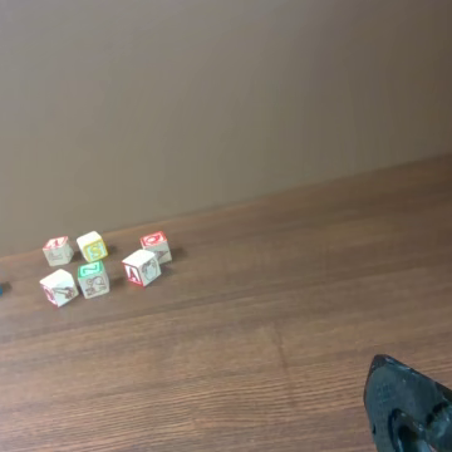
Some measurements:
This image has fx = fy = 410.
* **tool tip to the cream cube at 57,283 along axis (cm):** 33
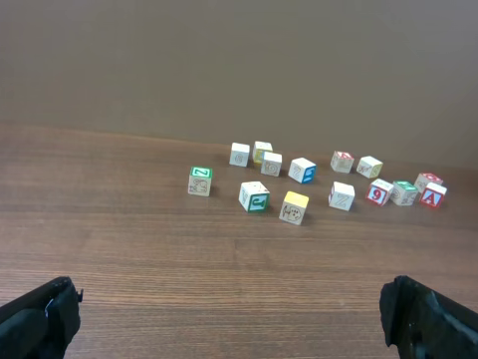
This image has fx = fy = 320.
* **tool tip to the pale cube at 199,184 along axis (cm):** 33
